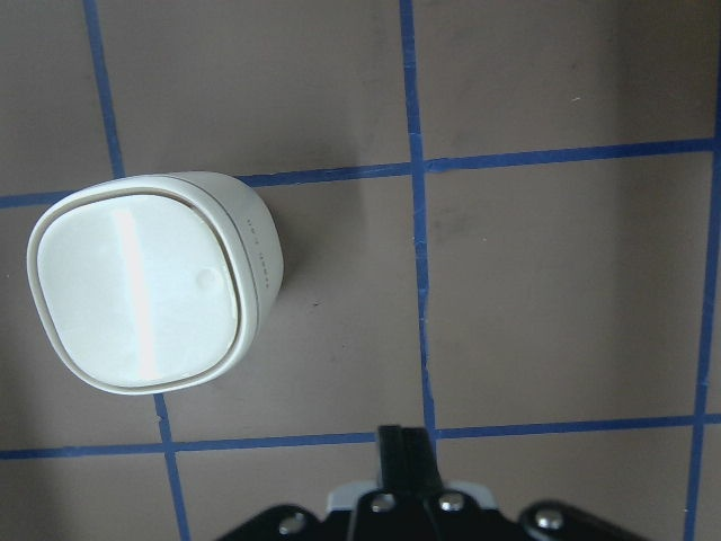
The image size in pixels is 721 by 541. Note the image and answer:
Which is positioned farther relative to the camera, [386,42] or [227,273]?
[386,42]

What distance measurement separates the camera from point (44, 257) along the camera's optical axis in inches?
11.70

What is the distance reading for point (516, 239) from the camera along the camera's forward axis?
421 millimetres

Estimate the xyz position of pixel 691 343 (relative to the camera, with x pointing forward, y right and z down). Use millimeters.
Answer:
(437, 273, 64)

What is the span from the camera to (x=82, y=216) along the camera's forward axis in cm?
28.9

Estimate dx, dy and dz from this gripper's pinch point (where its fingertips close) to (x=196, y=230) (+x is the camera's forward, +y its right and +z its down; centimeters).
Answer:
(13.1, -10.6, -8.0)

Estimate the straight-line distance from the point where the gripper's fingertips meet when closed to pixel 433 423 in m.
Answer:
0.318

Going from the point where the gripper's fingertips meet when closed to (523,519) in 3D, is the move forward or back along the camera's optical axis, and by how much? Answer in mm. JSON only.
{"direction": "back", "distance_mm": 53}

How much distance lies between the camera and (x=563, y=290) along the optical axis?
430 millimetres

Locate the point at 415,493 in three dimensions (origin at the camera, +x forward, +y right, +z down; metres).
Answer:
(0.120, 0.011, 0.052)

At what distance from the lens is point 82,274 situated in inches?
11.72

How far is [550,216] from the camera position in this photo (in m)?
0.416

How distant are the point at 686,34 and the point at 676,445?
0.342m

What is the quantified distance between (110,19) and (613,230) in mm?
422

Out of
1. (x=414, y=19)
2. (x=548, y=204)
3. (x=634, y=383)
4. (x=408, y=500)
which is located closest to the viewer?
(x=408, y=500)

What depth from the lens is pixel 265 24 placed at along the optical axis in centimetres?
38.8

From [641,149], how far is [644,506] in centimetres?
32.3

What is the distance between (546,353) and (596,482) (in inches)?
5.41

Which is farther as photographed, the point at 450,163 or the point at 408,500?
the point at 450,163

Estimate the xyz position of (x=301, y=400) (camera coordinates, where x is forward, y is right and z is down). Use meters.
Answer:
(0.463, -0.059, 0.119)

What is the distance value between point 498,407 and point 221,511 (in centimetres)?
27.9

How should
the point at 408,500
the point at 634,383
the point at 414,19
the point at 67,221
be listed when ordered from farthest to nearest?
1. the point at 634,383
2. the point at 414,19
3. the point at 67,221
4. the point at 408,500

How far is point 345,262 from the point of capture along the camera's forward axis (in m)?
0.430

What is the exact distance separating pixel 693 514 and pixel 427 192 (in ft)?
1.273

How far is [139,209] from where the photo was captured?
28.7 cm

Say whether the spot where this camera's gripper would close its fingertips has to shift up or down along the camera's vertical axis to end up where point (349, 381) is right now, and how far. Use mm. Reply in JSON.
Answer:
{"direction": "down", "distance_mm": 40}

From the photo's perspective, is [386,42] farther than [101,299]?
Yes
